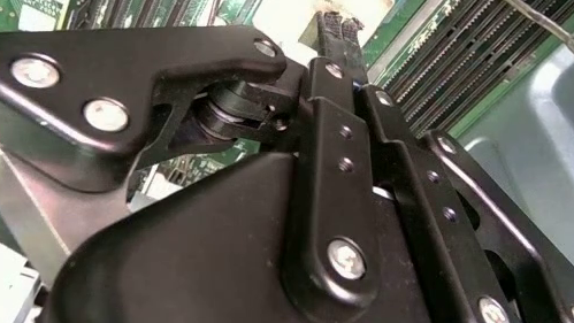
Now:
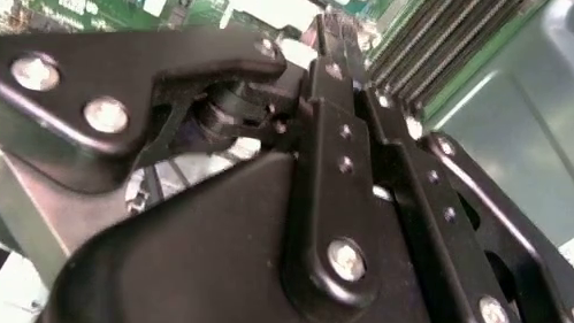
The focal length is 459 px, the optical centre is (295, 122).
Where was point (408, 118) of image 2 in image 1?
hidden
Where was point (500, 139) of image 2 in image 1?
hidden
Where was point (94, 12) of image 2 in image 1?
hidden
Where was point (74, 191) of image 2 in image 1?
on the gripper
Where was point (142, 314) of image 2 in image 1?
on the gripper
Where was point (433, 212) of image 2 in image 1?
on the gripper
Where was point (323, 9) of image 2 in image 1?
hidden
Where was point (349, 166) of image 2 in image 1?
on the gripper
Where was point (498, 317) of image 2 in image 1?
on the gripper
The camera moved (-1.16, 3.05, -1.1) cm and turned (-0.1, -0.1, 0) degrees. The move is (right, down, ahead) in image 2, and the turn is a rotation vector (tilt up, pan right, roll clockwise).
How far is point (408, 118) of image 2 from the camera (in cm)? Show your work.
Same point in image 1: hidden, so can't triangulate
Depth by eye ≈ 22.6 cm
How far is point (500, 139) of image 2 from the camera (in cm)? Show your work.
Same point in image 1: hidden, so can't triangulate
Depth by eye ≈ 19.2 cm
